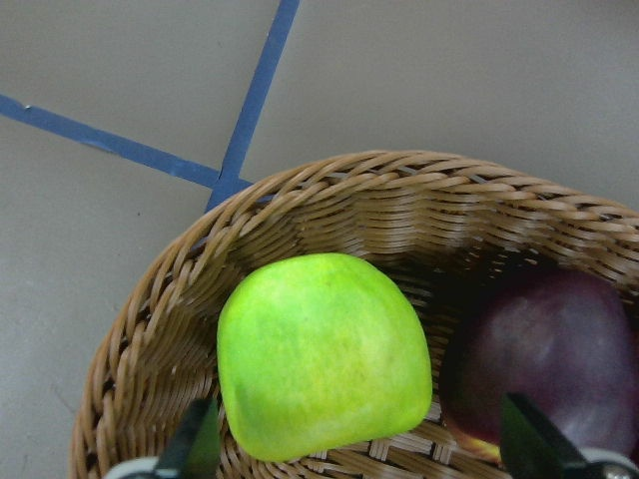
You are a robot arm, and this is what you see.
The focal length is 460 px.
Which is the more faraway one, the spot at (222,122) or the spot at (136,296)?
Answer: the spot at (222,122)
Which is farther from the spot the photo was taken from, the spot at (480,379) or the spot at (165,82)?
Answer: the spot at (165,82)
Estimate, in the real 3D scene, the distance from the spot at (357,345) to the spot at (136,296).
Answer: about 8.1 centimetres
How far off is the spot at (357,345) from whoever took this picture?
Answer: about 15.7 centimetres
Between the spot at (222,122) and the spot at (310,421), how far is it?
Answer: about 15.6 centimetres
What's the distance to the spot at (372,418) from the camera position?
Answer: about 16.0 centimetres
For this image, determine the depth of the spot at (310,421).
Answer: about 15.6 centimetres
